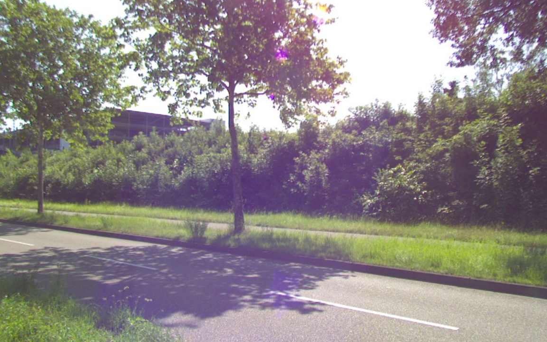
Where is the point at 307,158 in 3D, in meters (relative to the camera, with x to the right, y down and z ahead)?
(2.14, -0.79, 30.17)

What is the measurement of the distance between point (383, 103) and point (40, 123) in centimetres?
1991

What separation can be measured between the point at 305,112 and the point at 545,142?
474 inches

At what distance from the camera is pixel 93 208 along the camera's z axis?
1418 inches

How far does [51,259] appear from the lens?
1065 centimetres

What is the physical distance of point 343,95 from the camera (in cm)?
1702

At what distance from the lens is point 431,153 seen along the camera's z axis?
23.8 m

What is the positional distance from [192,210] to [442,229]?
16477 millimetres

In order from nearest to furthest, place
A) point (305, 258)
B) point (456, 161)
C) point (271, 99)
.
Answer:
point (305, 258) → point (271, 99) → point (456, 161)

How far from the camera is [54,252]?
1209cm

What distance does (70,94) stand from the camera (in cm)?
2297

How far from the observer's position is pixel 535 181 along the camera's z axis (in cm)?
1985

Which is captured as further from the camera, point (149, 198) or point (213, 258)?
point (149, 198)

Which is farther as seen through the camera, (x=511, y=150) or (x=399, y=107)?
(x=399, y=107)

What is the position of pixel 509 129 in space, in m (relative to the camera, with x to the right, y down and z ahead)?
(10.22, -1.74, 21.19)

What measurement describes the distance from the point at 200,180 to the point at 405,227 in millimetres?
15701

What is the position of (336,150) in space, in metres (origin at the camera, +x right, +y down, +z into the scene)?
(3.64, -1.19, 27.96)

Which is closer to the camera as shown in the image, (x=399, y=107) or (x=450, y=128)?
(x=450, y=128)

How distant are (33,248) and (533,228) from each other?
17.7 meters

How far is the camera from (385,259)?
10.2 m

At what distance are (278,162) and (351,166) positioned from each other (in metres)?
4.96

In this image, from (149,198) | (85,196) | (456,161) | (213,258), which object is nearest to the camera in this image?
(213,258)

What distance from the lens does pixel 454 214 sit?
2133 cm
